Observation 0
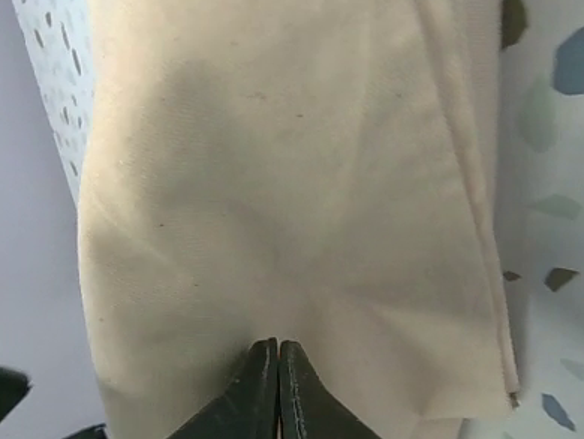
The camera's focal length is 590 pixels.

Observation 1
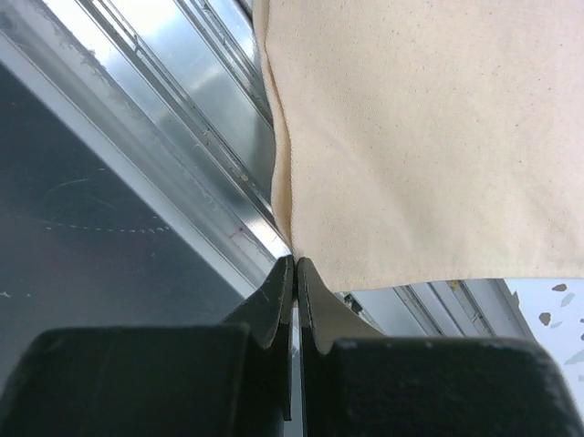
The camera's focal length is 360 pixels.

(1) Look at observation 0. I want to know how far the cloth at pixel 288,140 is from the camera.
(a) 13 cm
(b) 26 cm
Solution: (a)
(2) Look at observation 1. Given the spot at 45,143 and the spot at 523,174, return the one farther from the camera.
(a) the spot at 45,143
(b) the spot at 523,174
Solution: (b)
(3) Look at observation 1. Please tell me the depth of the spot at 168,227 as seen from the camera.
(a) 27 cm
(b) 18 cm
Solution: (b)
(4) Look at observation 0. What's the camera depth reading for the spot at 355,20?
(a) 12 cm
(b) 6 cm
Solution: (a)
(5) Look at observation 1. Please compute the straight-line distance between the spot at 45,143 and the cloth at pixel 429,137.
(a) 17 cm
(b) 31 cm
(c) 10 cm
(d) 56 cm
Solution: (a)
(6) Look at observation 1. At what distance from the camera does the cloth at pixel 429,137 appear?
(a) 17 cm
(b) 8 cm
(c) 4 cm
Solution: (a)
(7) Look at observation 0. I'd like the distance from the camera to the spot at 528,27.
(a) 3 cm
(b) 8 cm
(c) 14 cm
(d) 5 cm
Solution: (c)
